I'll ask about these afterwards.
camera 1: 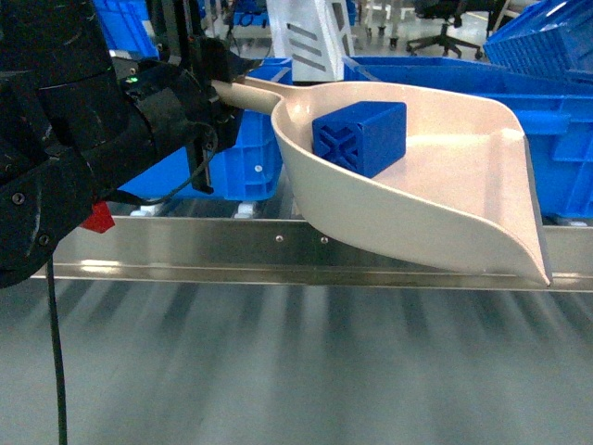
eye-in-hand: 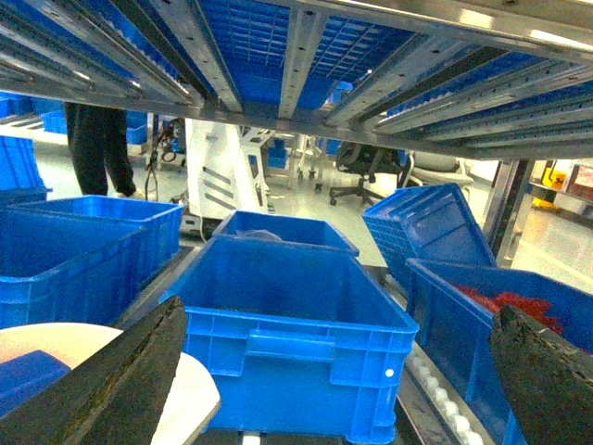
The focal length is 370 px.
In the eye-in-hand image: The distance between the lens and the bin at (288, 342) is 43 cm.
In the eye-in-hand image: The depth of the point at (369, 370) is 46 cm.
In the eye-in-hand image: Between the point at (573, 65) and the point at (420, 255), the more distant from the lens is the point at (420, 255).
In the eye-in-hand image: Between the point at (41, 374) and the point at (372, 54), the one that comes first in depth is the point at (41, 374).
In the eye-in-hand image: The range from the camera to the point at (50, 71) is 89 cm.
